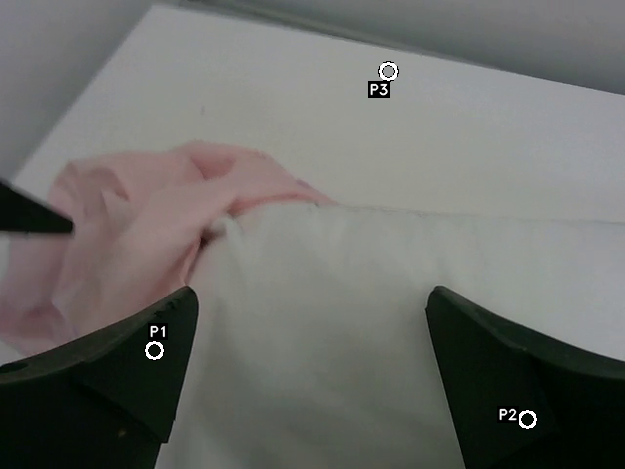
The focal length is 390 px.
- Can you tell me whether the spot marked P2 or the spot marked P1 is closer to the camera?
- Should be the spot marked P2.
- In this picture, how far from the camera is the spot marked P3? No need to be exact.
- Its depth is about 424mm.
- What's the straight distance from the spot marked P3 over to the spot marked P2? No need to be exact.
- Roughly 412mm.
